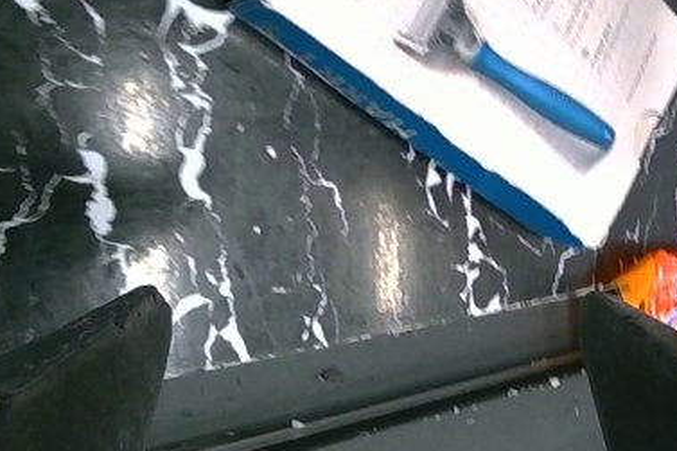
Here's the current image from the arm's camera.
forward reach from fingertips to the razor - 135 mm
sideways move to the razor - 21 mm to the right
